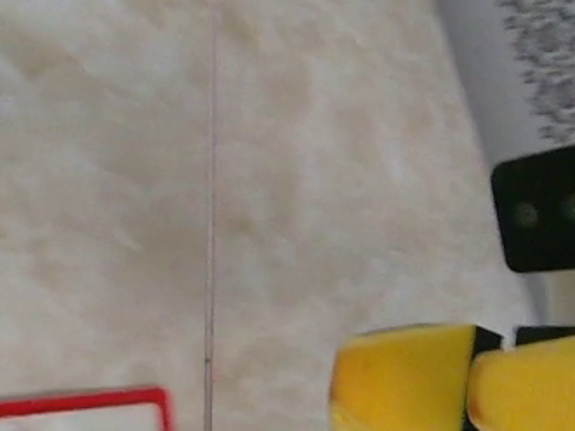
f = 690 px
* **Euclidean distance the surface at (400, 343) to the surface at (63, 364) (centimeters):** 13.9
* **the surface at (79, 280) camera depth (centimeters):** 28.5
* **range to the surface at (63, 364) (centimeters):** 26.8
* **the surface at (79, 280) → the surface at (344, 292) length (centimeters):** 20.2
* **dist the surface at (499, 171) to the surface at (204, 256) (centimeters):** 15.7
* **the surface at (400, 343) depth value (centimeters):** 21.1
